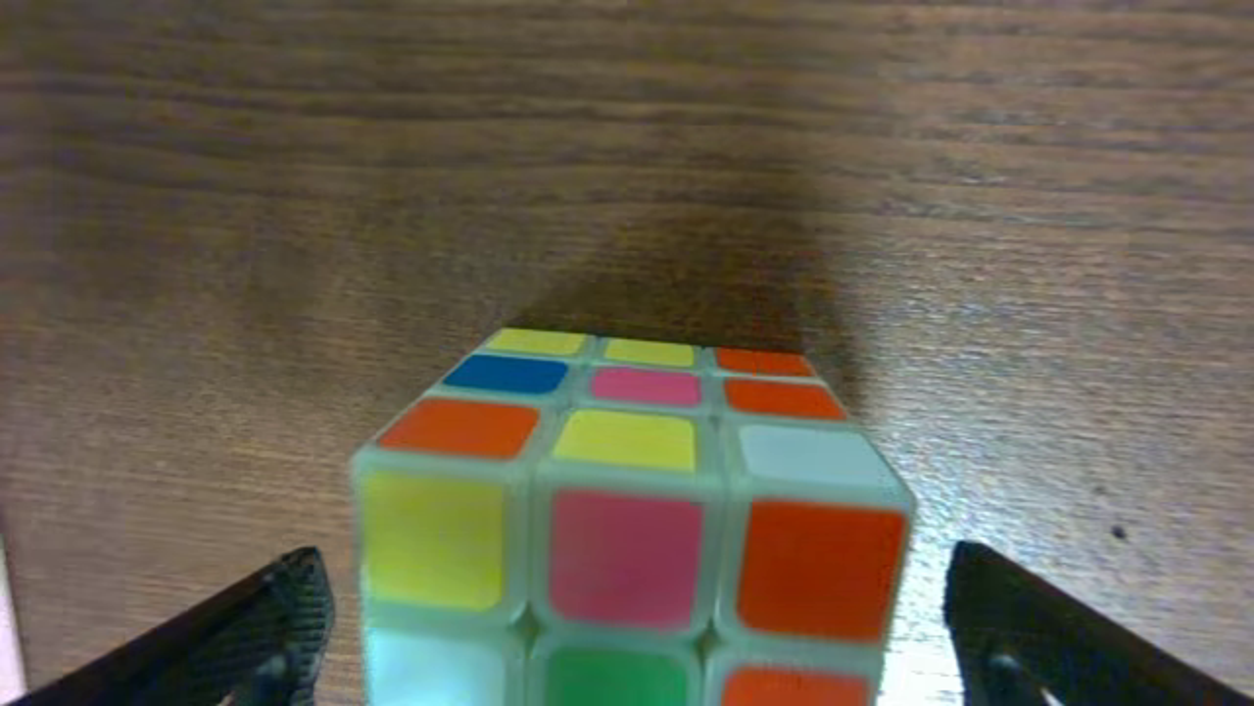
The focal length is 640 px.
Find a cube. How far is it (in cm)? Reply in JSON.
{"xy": [602, 669], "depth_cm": 6.7}
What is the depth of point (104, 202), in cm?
11.9
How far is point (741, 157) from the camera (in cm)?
10.8
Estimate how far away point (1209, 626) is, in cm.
12.2
